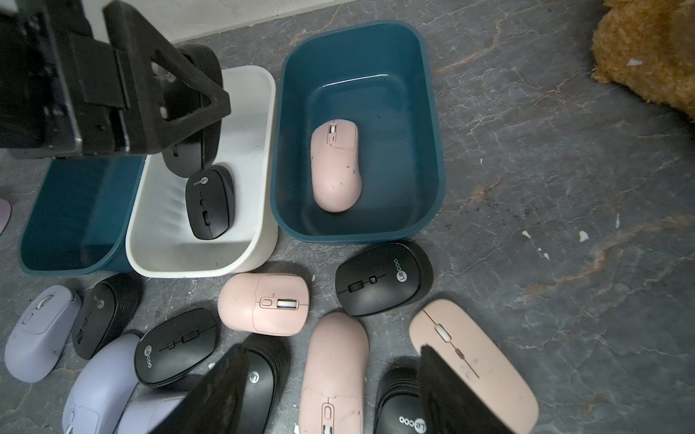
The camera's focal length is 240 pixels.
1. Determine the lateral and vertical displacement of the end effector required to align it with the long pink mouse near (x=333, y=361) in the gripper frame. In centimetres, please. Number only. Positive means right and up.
[-0.3, -11.7]
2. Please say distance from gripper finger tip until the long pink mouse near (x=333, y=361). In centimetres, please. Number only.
14.1
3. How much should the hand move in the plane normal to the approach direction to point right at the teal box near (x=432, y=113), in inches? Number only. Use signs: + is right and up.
[+3.6, +2.7]
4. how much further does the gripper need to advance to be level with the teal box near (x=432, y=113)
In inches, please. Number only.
7.4
